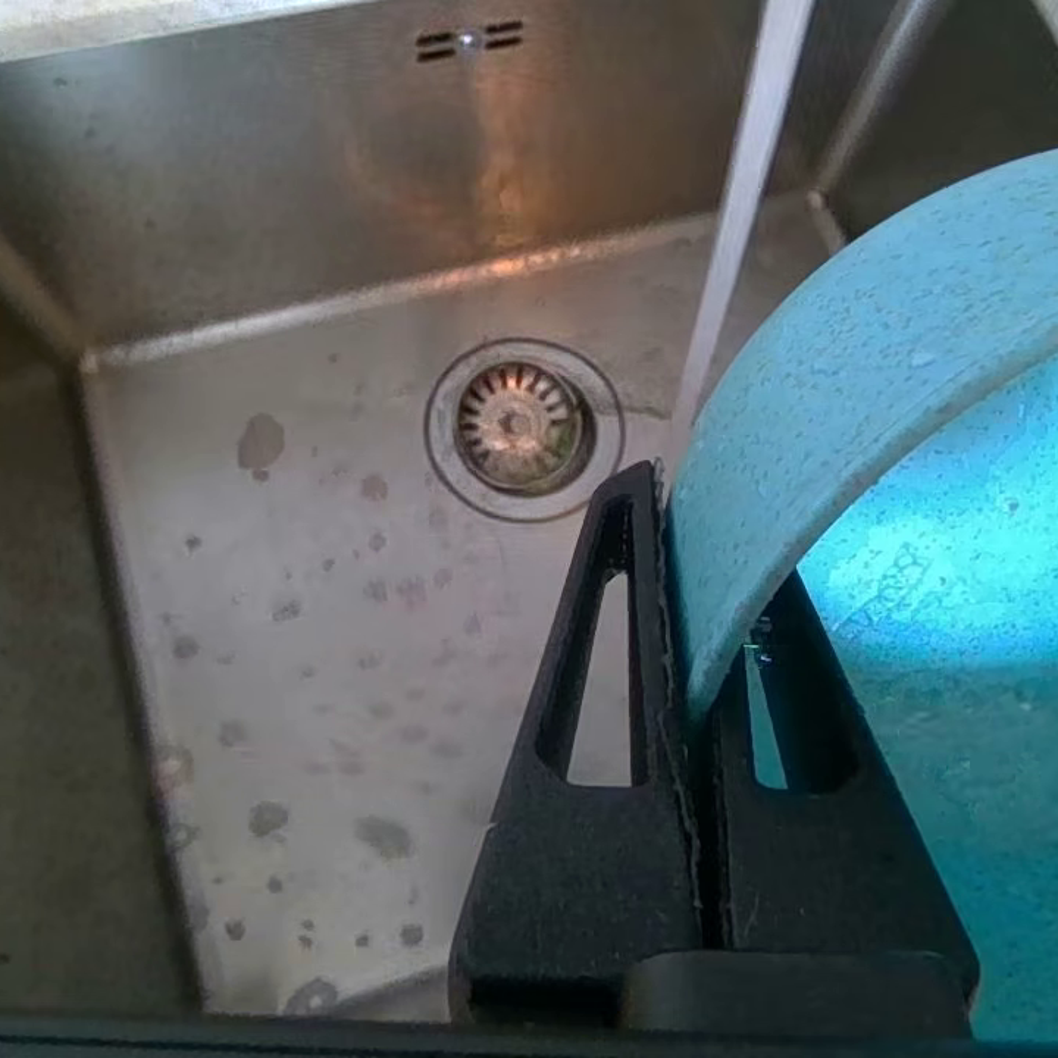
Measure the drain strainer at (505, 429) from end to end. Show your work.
Actual span ~ 12.1 cm
Edges: (426, 429), (622, 429)
Span in the image = 622 - 426 = 196 px
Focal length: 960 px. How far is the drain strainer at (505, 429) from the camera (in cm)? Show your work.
Distance from the camera = focal length * actual span / span in the image = 960 * 12.1 / 196 = 59.3 cm
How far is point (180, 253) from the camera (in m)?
0.50
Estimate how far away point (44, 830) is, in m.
0.35
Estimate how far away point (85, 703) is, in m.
0.43
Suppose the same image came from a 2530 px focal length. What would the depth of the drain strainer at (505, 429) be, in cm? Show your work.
Distance from the camera = focal length * actual span / span in the image = 2530 * 12.1 / 196 = 156.2 cm
